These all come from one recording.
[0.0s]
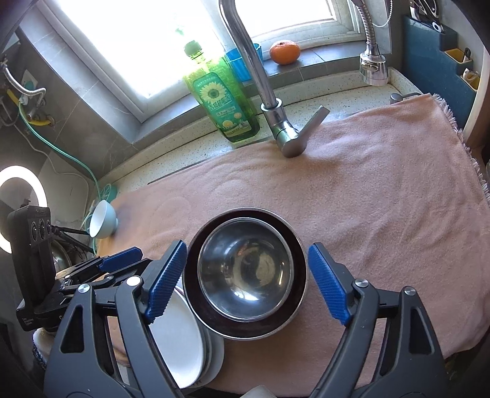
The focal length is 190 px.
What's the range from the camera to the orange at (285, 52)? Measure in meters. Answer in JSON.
{"estimate_m": 0.334}
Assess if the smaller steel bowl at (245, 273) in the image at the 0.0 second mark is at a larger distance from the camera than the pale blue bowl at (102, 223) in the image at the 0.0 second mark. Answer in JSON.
{"estimate": false}
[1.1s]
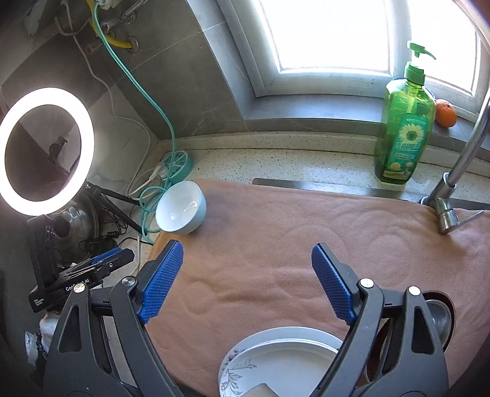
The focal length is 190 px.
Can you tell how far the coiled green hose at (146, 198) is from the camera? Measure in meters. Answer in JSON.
{"estimate_m": 0.503}
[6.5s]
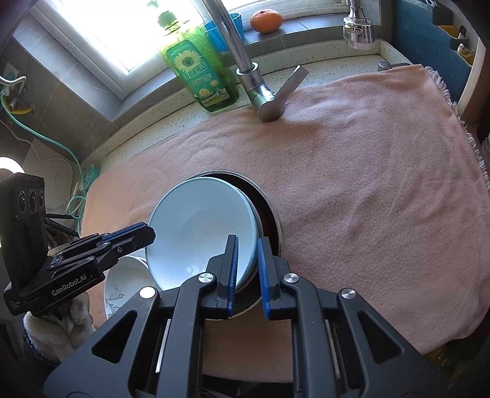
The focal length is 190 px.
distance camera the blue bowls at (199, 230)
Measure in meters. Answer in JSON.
{"estimate_m": 0.173}
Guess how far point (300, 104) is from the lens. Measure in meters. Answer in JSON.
{"estimate_m": 0.265}
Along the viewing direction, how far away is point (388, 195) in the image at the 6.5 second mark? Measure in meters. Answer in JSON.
{"estimate_m": 0.178}
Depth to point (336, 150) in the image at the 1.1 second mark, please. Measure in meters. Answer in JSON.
{"estimate_m": 0.397}
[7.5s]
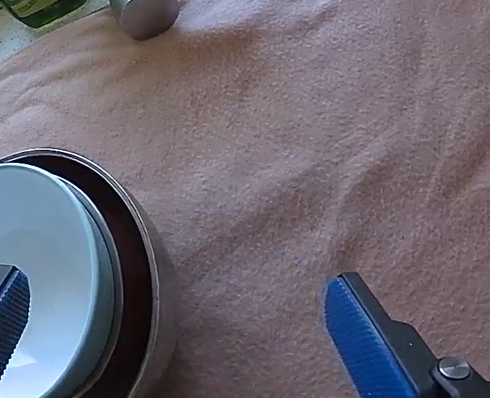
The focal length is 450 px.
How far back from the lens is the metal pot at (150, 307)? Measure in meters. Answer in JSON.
{"estimate_m": 0.164}
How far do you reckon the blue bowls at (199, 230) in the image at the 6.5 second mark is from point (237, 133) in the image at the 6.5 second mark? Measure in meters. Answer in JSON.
{"estimate_m": 0.178}
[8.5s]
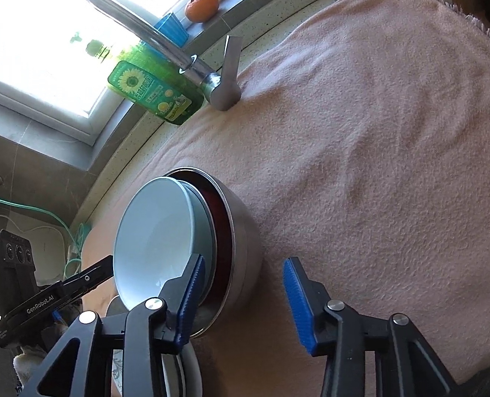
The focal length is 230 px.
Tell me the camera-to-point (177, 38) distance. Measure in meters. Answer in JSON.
{"estimate_m": 0.363}
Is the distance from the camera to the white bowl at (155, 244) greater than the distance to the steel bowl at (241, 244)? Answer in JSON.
{"estimate": true}
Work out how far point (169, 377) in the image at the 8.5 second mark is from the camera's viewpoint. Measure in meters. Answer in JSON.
{"estimate_m": 0.154}
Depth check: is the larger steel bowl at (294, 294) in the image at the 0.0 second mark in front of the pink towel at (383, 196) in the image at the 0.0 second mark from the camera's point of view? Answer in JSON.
{"estimate": true}
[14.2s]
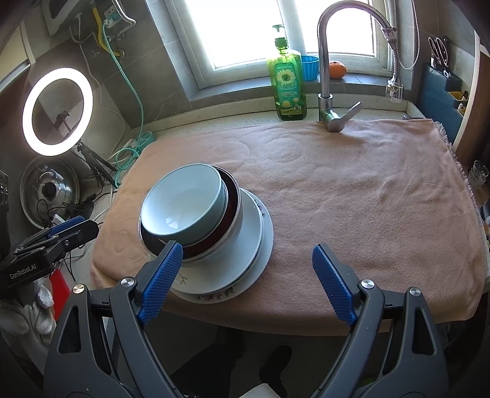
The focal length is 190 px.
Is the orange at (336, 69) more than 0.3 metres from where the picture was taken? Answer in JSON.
{"estimate": true}
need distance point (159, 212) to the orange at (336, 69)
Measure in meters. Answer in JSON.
{"estimate_m": 0.609}
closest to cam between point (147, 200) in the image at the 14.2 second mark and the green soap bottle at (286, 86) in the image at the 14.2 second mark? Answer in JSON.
{"estimate": "point (147, 200) in the image at the 14.2 second mark"}
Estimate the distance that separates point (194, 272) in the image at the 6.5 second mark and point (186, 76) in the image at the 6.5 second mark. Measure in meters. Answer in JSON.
{"estimate_m": 0.325}
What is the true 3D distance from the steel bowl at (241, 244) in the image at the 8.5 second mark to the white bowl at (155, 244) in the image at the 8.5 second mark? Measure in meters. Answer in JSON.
{"estimate_m": 0.070}
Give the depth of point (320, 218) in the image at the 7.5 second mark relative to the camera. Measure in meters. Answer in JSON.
{"estimate_m": 0.231}
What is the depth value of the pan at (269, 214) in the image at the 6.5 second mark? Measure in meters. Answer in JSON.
{"estimate_m": 0.163}
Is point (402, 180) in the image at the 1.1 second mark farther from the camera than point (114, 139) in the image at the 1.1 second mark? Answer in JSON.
{"estimate": false}
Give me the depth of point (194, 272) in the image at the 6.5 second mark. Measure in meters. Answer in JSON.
{"estimate_m": 0.160}
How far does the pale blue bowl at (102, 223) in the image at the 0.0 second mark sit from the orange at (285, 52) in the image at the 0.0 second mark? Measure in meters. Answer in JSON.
{"estimate_m": 0.596}
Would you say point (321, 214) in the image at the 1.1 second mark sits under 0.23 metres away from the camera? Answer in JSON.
{"estimate": false}
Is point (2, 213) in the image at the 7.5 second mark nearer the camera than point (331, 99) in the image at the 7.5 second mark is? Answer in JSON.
{"estimate": true}
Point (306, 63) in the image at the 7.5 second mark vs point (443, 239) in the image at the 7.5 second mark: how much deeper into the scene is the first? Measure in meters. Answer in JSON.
{"estimate_m": 0.049}
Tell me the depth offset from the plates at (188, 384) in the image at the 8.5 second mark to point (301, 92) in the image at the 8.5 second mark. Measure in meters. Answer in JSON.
{"estimate_m": 0.058}
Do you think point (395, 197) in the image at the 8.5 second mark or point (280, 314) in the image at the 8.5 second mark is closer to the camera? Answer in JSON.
{"estimate": "point (395, 197) in the image at the 8.5 second mark"}
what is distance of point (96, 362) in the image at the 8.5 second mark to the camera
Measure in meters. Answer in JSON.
{"estimate_m": 0.047}
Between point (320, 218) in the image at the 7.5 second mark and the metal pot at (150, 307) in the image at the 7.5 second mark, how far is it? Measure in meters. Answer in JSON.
{"estimate_m": 0.105}
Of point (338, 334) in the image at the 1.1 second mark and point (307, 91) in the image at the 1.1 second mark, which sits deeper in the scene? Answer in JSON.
{"estimate": "point (307, 91) in the image at the 1.1 second mark"}
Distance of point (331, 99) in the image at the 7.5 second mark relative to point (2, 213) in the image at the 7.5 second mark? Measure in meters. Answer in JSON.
{"estimate_m": 0.185}
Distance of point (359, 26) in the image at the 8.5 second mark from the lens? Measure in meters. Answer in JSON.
{"estimate_m": 0.195}
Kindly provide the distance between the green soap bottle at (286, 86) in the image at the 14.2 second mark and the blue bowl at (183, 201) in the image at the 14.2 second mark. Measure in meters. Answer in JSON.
{"estimate_m": 0.397}
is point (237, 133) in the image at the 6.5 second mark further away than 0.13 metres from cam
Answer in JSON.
{"estimate": true}
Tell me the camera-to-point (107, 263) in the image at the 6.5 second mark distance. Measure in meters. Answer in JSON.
{"estimate_m": 0.123}
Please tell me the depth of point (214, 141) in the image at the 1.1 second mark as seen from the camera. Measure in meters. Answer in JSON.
{"estimate_m": 0.521}
